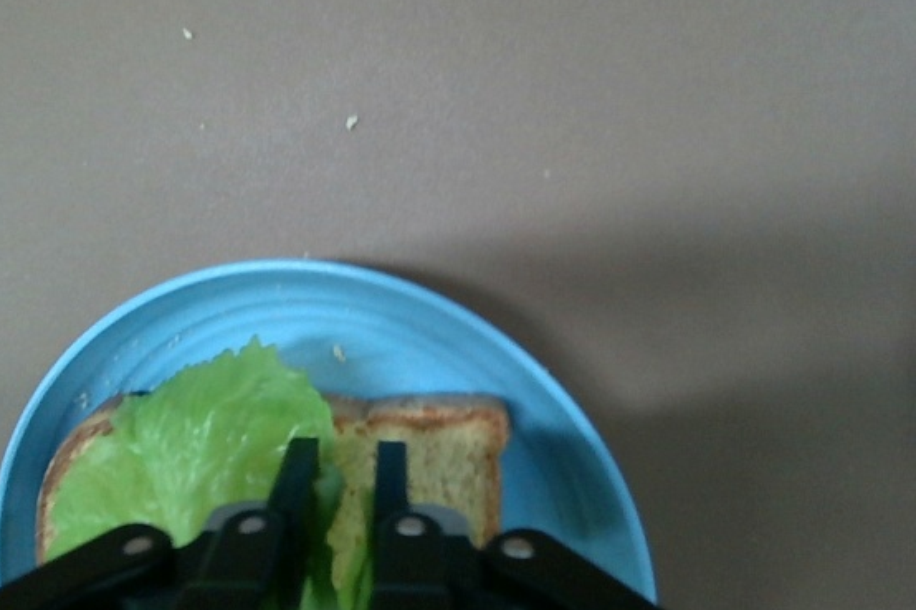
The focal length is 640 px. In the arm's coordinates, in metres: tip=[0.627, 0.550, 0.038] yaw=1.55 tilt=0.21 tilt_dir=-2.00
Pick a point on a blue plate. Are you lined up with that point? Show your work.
Blue plate: at (371, 334)
Going straight down, the gripper lands at: (348, 480)
Error right in the image ≈ 0.000 m
Error up in the image ≈ 0.033 m
Image right, in the arm's axes = (cos(yaw), sin(yaw)) = (cos(1.55), sin(1.55)) = (0.021, 1.000)
Image up, in the arm's axes = (-sin(yaw), cos(yaw)) = (-1.000, 0.021)
Move = error right * image right + error up * image up = 0.000 * (0.021, 1.000) + 0.033 * (-1.000, 0.021) = (-0.033, 0.001) m
New position = tip + move = (0.627, 0.550) + (-0.033, 0.001) = (0.594, 0.551) m
Distance to move = sqrt((-0.033)^2 + 0.001^2) = 0.033 m
Lined up (within 0.02 m)? 0.033 >= 0.02, so no
